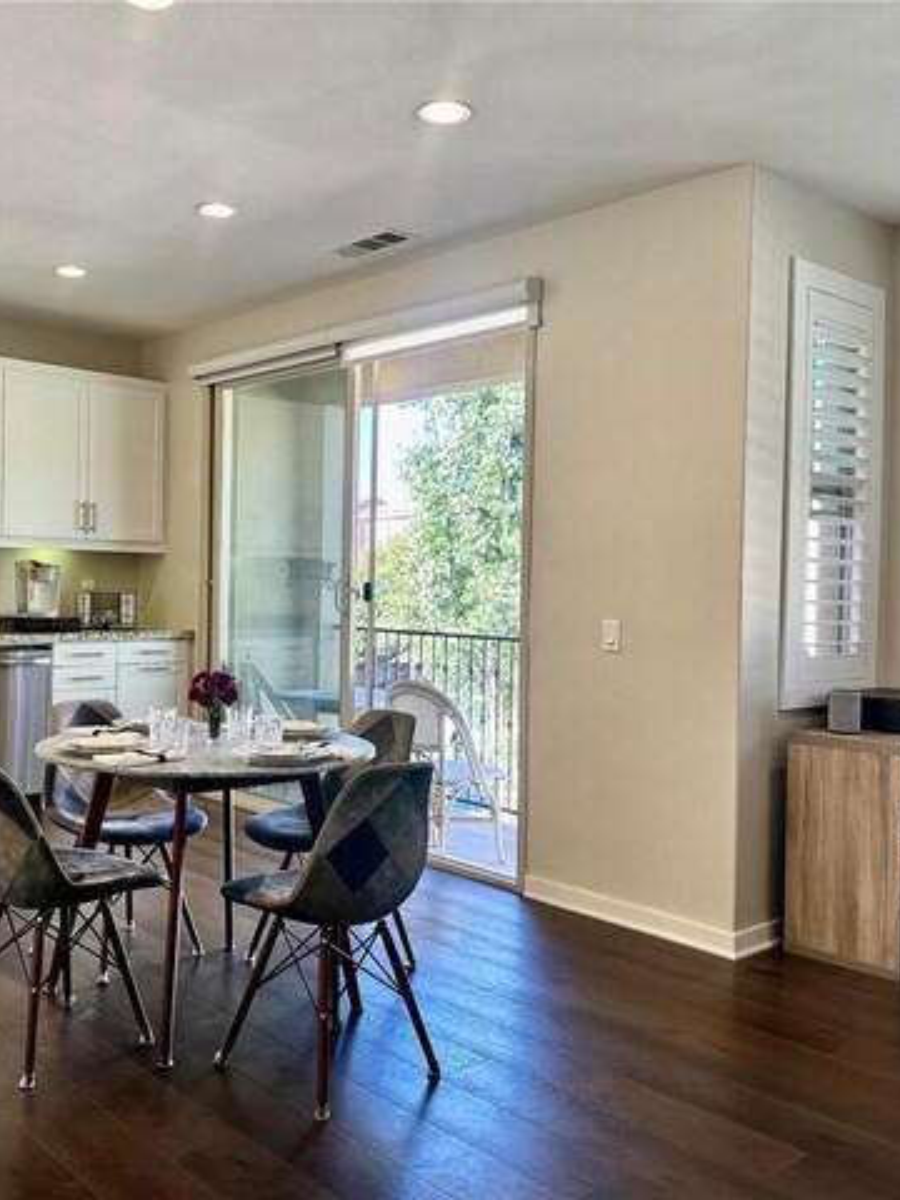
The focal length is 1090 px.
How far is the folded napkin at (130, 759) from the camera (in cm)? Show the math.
Opposite edges: (94, 762), (166, 754)
Real size ≈ 19.5 cm
Size in the image = sqrt((166 - 94)^2 + (762 - 754)^2) = 72 px
Depth = focal length * real size / size in the image = 1090 * 19.5 / 72 = 295.2 cm
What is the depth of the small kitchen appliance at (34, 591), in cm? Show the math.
Opposite edges: (38, 559), (38, 617)
Real size ≈ 32.8 cm
Size in the image = 617 - 559 = 58 px
Depth = focal length * real size / size in the image = 1090 * 32.8 / 58 = 616.4 cm
